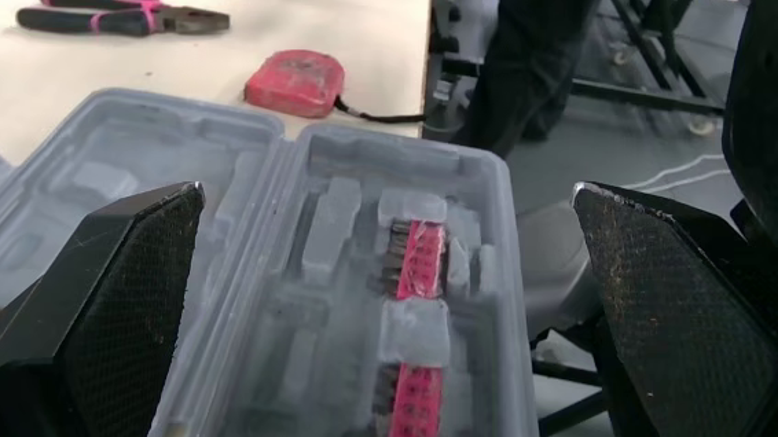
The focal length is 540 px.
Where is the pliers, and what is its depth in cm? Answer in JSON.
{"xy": [132, 15], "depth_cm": 40.7}
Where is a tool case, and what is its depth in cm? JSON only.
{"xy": [290, 327], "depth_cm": 22.9}
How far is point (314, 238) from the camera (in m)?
0.260
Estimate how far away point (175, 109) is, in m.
0.320
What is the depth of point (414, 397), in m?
0.202
